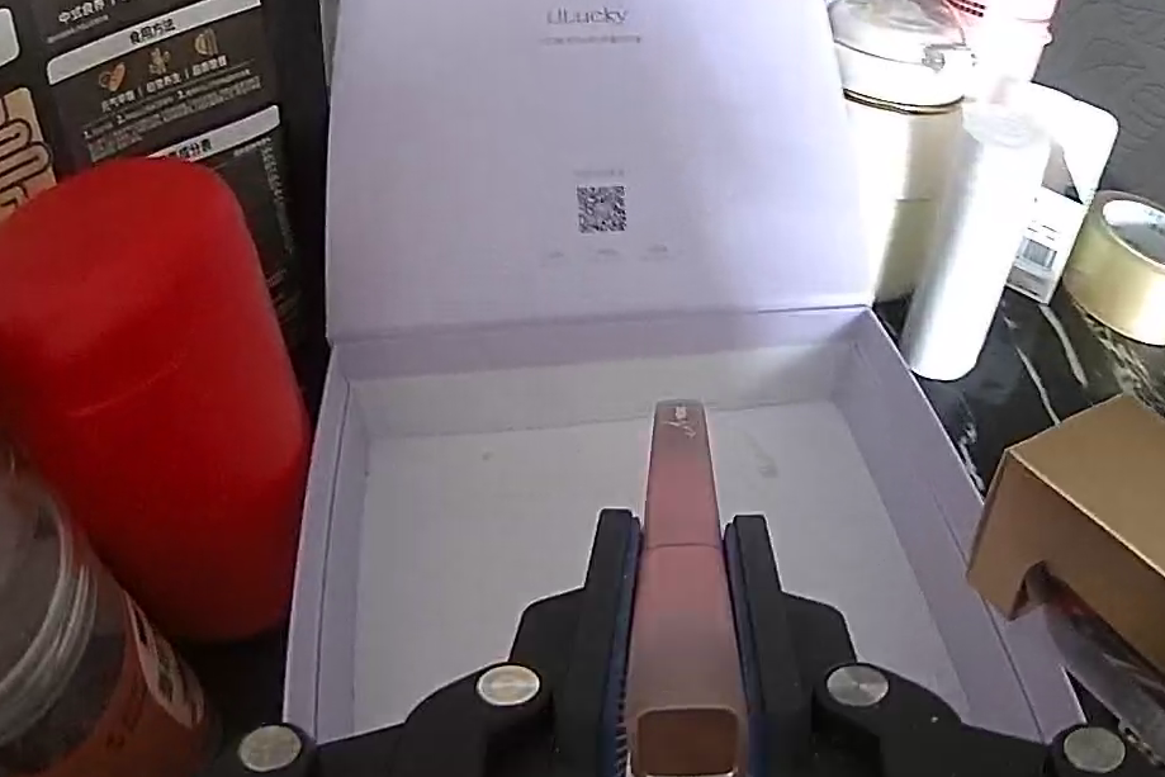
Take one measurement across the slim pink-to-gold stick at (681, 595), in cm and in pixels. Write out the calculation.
Actual size ≈ 1.2 cm
Edge pixels: (635, 595), (729, 595)
Size in the image = 729 - 635 = 94 px
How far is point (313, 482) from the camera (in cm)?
23.3
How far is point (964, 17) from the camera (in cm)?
41.6
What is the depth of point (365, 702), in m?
0.227
